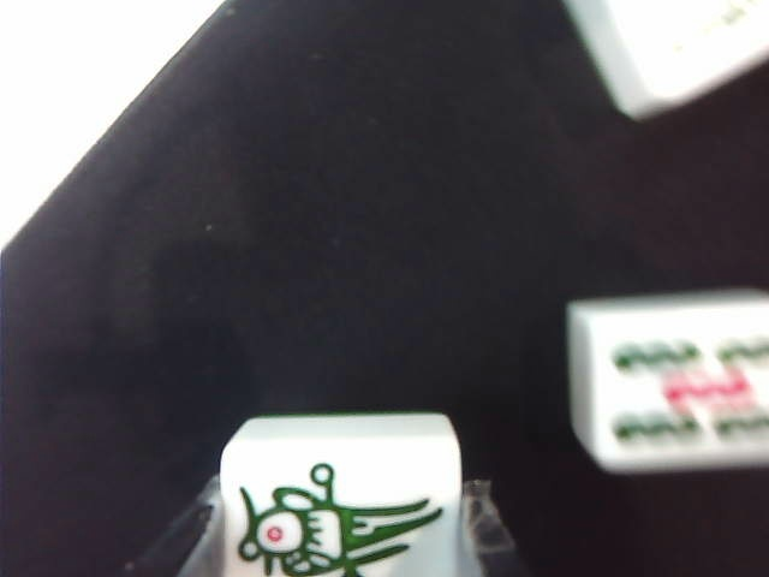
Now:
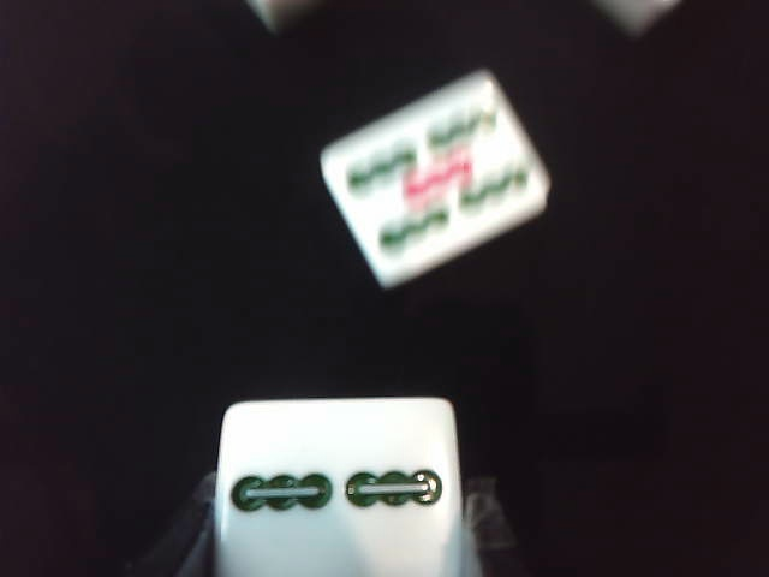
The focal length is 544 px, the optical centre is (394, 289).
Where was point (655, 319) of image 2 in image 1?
out of view
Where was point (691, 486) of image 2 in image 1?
out of view
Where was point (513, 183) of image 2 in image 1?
out of view
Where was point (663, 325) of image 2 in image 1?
out of view
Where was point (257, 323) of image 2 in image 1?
hidden
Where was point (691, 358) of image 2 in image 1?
out of view
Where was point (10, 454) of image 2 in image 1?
[134, 440]
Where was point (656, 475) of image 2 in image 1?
out of view
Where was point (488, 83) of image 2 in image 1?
out of view
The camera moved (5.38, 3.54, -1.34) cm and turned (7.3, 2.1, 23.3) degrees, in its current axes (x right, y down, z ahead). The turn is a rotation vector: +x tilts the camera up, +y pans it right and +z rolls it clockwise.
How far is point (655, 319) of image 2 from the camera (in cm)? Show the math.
In image 1: out of view, so can't triangulate
Depth by eye: about 14.7 cm
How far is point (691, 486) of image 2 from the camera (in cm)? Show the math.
In image 1: out of view, so can't triangulate
Depth by eye: about 14.7 cm
